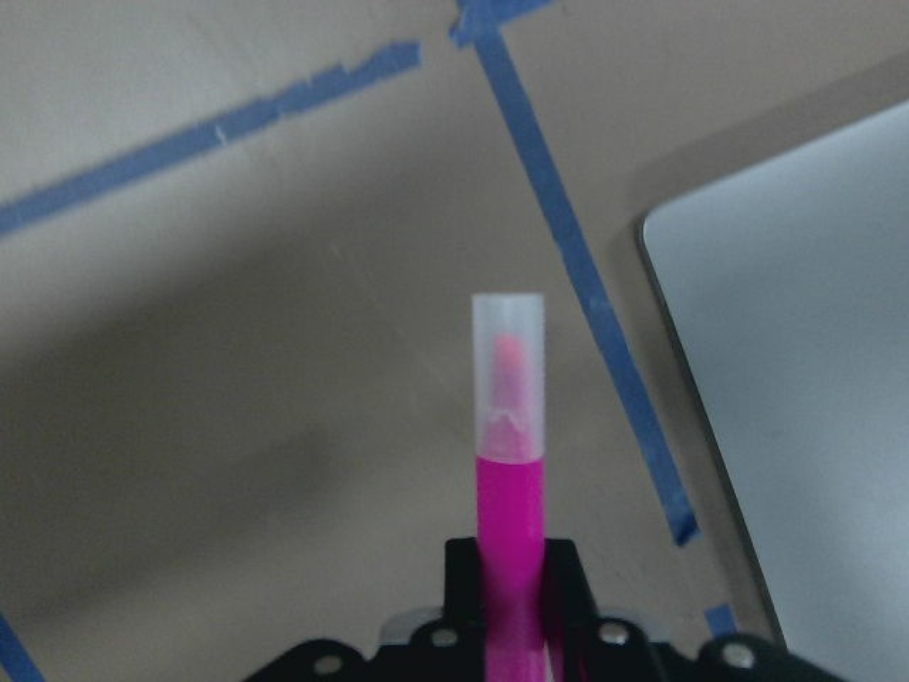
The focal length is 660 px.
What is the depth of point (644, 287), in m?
0.234
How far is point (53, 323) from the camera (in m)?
0.218
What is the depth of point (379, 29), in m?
0.212
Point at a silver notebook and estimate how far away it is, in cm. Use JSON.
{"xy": [810, 370], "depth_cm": 23.4}
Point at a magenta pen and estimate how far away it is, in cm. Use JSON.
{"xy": [510, 476], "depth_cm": 14.0}
